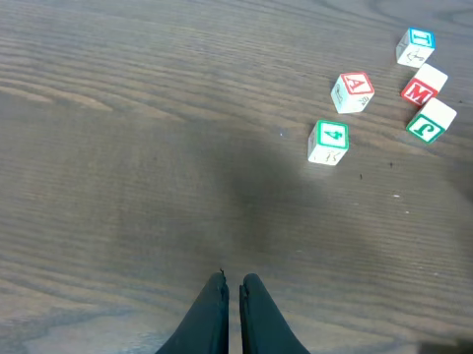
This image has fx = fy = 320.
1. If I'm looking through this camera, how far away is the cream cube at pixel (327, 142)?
0.295 m
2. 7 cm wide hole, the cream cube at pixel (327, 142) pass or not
Yes
